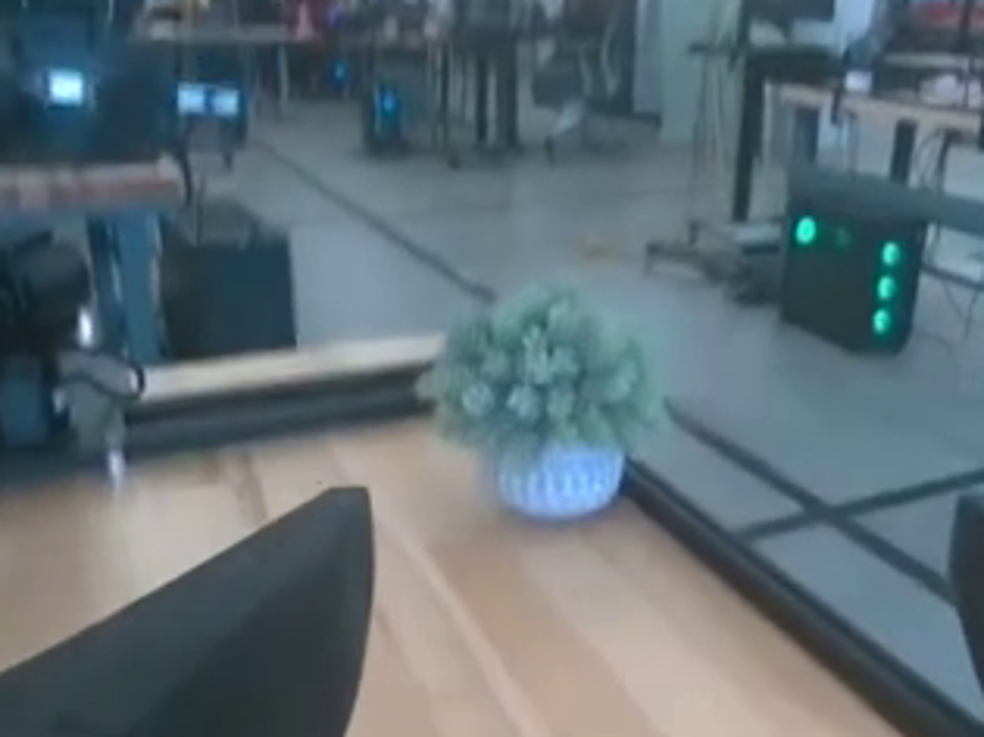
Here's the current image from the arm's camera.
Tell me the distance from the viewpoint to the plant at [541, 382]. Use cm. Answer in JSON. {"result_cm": 59.9}
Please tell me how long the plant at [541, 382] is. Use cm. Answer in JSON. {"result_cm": 14.5}
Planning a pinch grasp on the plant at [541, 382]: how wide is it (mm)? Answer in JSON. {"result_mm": 97}
